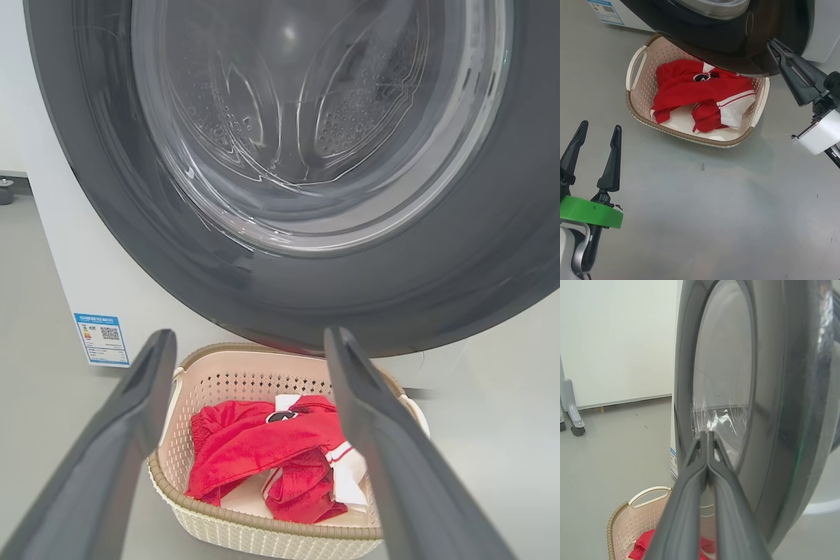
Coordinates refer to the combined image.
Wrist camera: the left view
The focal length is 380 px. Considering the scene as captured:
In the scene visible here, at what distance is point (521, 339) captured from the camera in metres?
0.704

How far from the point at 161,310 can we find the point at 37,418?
22.8 centimetres

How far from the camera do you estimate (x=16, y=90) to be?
1.003ft

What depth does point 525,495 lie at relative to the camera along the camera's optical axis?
1.545ft

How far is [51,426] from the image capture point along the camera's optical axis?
1.492 feet

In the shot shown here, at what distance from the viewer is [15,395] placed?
476 millimetres

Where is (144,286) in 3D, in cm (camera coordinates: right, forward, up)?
(-15.5, 42.4, -0.8)

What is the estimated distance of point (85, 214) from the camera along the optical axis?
0.372 meters

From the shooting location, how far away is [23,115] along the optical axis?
1.038ft

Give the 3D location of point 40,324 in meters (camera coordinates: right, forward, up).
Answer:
(-0.388, 0.580, -0.071)

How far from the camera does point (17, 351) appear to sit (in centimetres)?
53.0
